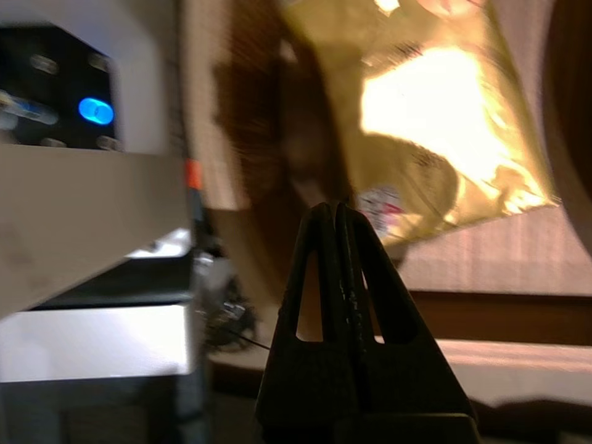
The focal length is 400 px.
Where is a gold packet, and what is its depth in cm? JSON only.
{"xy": [439, 145], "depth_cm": 18.5}
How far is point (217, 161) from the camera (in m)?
0.170
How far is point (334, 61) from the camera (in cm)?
18.8
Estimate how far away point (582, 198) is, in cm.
23.6
